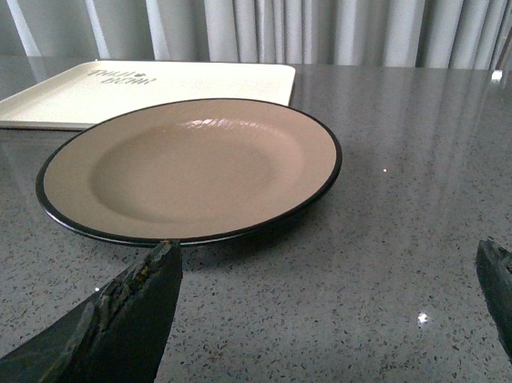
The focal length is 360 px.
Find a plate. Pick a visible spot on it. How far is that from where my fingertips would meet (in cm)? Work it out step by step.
Where the fingertips would meet: at (320, 250), depth ≈ 10.0 cm
Plate: at (197, 171), depth ≈ 31.3 cm
Forward = object depth - fingertip depth = 31.3 - 10.0 = 21.3 cm
Right of the fingertips ≈ -9.0 cm
Down from the fingertips ≈ -2.0 cm
Distance = √(forward² + right² + down²) = √(21.3² + (-9.0)² + (-2.0)²) = 23.2 cm
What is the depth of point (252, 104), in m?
0.368
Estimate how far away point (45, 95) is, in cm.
52.5
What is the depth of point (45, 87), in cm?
53.7
